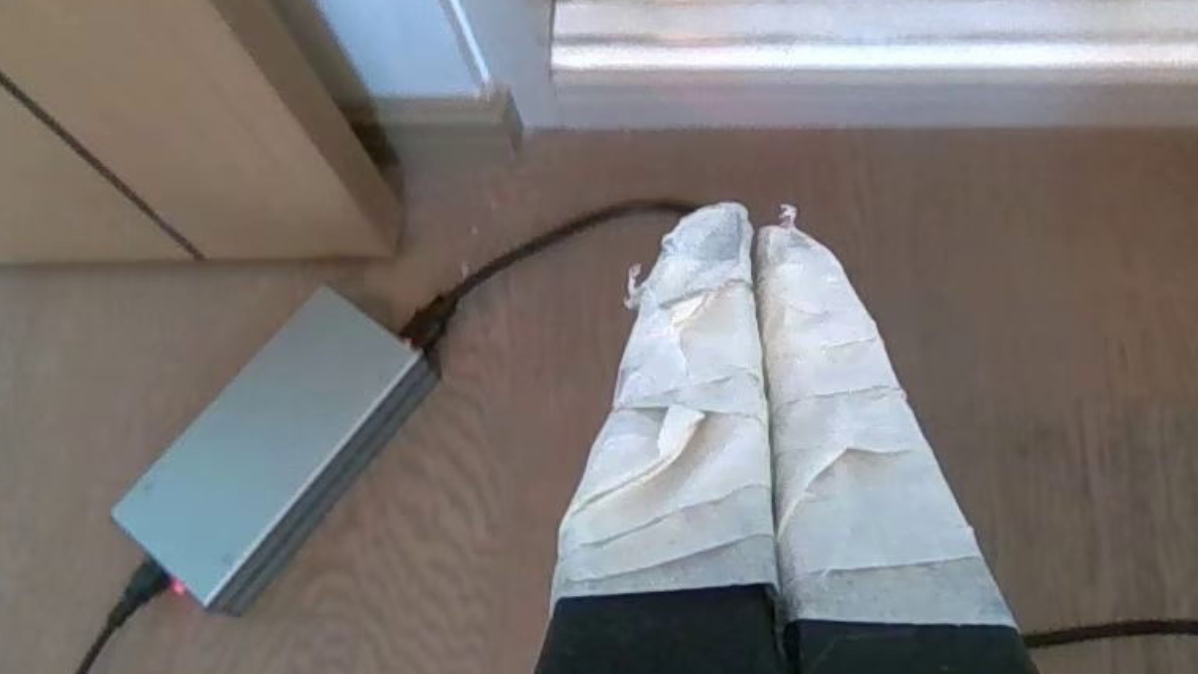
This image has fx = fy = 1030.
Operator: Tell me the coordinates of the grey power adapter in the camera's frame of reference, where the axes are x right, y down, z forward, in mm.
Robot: (-265, 118, 713)
